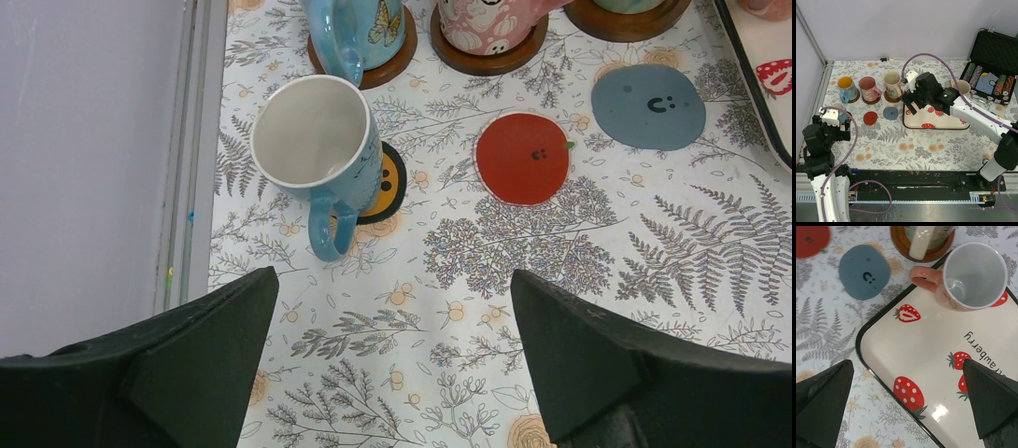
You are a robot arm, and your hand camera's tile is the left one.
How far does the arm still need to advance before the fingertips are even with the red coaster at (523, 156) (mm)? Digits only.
185
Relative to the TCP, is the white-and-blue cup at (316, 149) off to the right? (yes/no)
no
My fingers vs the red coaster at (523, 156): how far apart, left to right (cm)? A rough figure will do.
right by 11
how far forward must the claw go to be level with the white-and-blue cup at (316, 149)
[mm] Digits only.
171
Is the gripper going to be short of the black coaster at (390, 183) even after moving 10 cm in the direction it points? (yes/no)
yes
